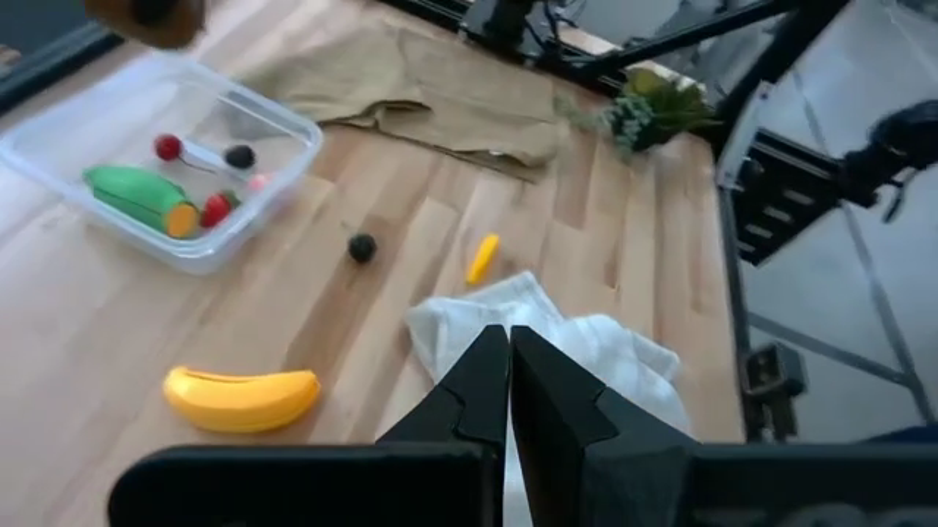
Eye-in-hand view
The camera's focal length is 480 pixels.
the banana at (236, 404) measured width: 1.4 inches
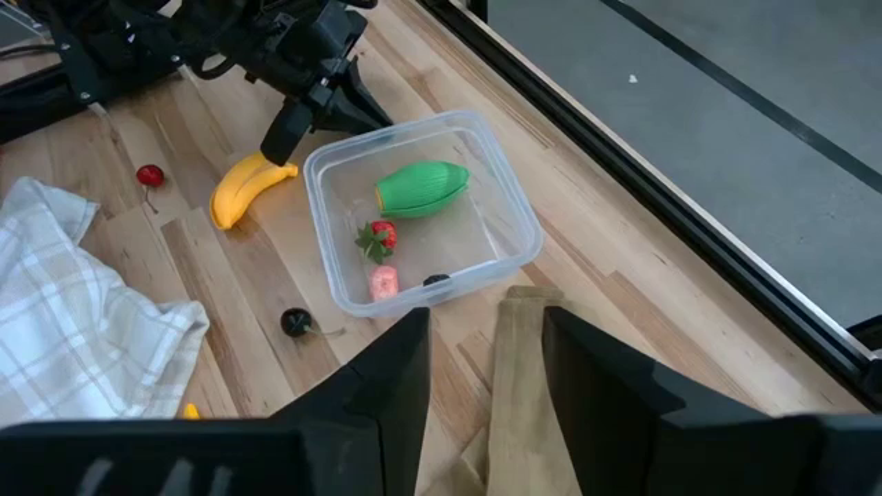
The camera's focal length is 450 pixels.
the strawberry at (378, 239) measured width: 1.5 inches
